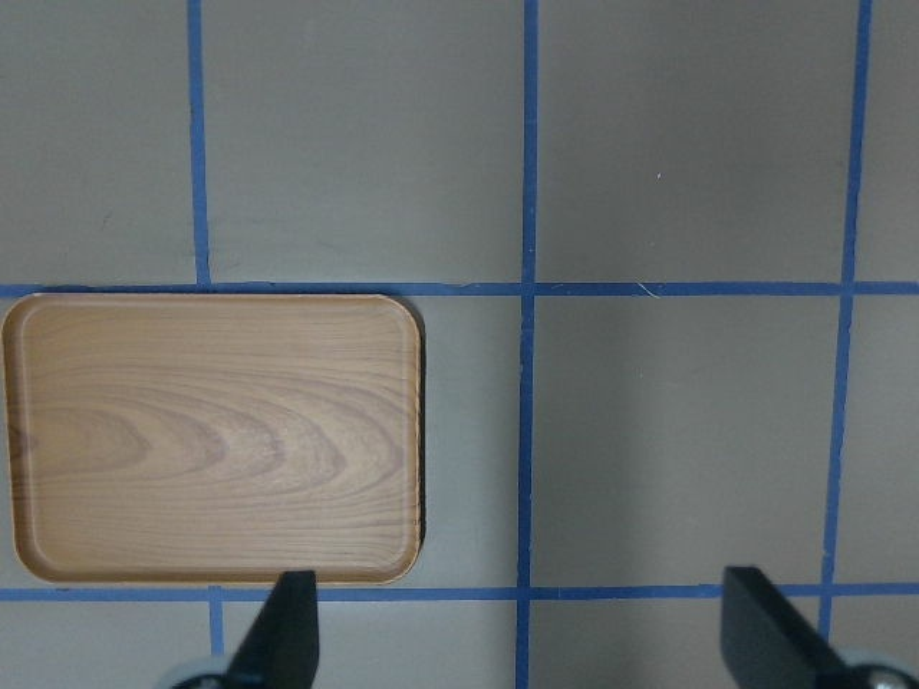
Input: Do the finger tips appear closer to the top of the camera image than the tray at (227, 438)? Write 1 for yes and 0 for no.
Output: 0.
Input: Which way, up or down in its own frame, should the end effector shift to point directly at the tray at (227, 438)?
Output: Go down.
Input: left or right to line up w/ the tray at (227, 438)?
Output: I'd say left.
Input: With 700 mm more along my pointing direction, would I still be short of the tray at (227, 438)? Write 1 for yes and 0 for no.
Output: 0
